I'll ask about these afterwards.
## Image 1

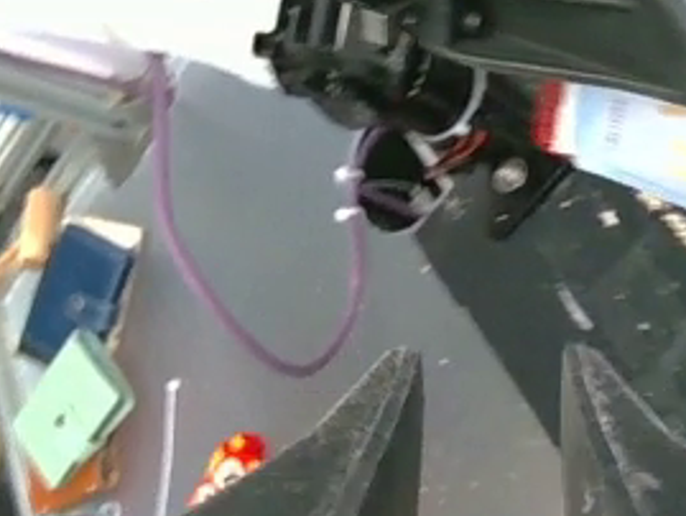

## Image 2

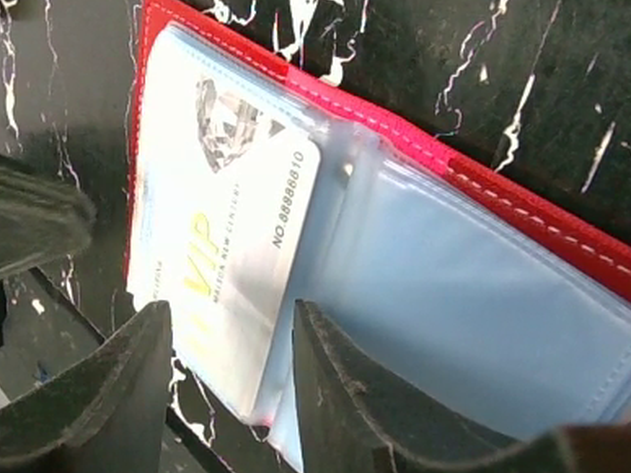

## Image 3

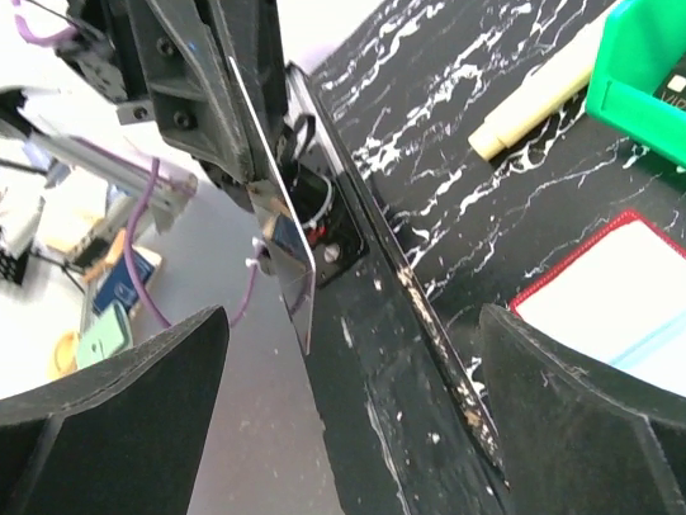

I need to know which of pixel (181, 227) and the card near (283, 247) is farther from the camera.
Pixel (181, 227)
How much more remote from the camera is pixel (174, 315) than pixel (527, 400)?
581 mm
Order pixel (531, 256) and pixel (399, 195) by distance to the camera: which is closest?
Pixel (531, 256)
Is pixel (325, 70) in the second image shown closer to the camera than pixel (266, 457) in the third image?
Yes
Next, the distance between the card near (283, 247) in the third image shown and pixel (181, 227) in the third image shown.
653 mm
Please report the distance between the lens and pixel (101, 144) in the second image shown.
217 mm
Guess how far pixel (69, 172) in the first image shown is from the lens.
963 mm
